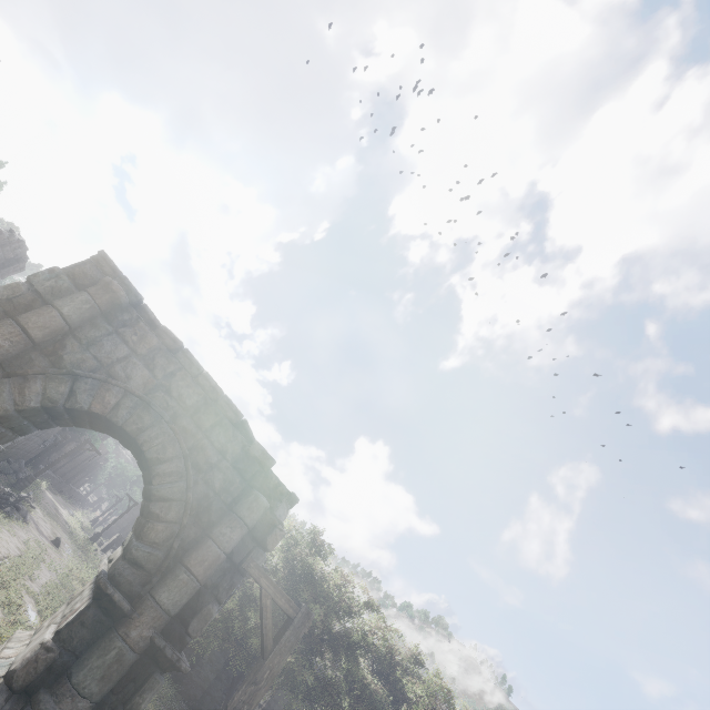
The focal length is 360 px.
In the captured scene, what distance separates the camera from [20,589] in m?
10.6

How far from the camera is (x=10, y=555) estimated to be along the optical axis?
11.7 meters

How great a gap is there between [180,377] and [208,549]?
366 cm

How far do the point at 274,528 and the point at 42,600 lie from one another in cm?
945

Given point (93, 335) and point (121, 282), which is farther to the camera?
point (121, 282)

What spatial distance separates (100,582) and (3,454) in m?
24.8

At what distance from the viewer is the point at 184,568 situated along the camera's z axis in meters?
6.82

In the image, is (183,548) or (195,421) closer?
(183,548)

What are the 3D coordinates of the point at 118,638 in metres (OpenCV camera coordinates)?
(-4.00, 4.78, 5.99)

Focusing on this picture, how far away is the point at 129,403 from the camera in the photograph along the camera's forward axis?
735cm

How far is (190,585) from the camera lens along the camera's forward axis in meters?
6.72

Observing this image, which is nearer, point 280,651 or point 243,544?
point 280,651

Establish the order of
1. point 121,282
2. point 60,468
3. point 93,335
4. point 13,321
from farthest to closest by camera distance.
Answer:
point 60,468 → point 121,282 → point 93,335 → point 13,321

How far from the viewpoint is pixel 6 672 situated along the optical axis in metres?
5.52

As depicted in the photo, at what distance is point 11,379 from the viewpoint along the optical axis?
6.50 metres

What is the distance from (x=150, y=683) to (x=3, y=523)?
13211 mm

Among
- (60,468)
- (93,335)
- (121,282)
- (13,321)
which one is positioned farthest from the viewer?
(60,468)

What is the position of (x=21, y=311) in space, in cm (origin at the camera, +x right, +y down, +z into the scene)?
(-649, -85, 691)

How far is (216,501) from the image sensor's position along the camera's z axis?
770 cm

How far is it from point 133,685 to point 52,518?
91.0ft

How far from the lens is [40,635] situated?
6238 millimetres

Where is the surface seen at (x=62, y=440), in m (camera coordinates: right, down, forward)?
(-30.62, 9.01, 37.19)

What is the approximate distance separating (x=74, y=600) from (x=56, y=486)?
61093 mm
